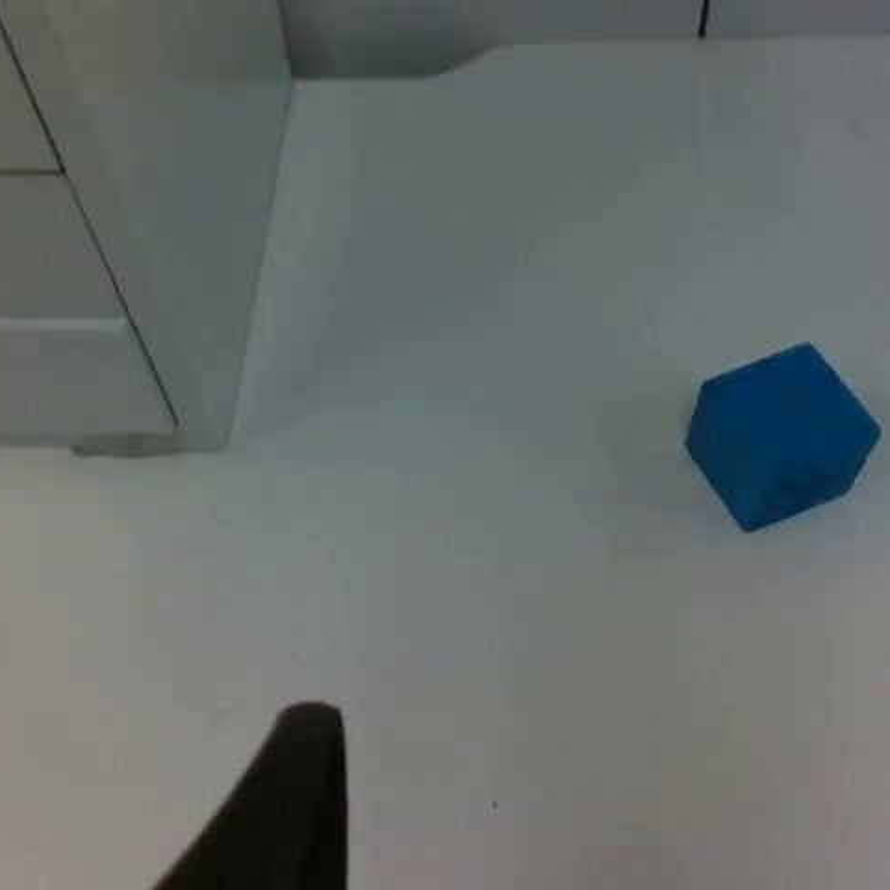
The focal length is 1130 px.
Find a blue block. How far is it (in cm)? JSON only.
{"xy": [783, 436], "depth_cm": 44.2}
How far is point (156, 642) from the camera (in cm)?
47.1
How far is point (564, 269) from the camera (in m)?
0.566
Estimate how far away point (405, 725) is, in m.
0.442
